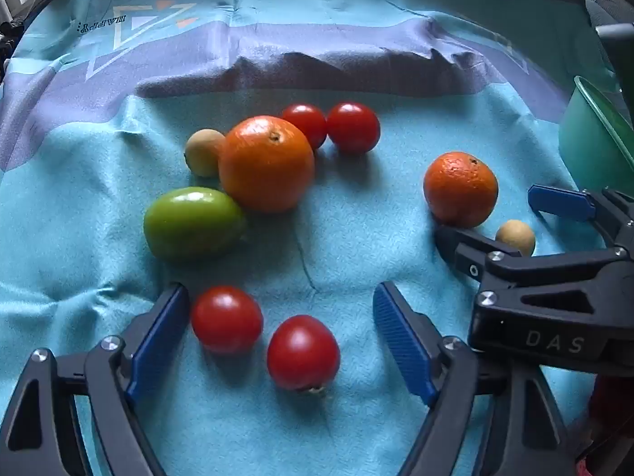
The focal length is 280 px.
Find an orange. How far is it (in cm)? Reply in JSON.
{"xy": [266, 166], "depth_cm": 11.1}
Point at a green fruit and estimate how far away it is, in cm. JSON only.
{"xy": [188, 223], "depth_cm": 10.6}
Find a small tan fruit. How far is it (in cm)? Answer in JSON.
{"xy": [204, 145], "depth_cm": 12.8}
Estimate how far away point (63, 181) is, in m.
0.129
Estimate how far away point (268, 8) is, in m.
0.277
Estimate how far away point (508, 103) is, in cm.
15.5
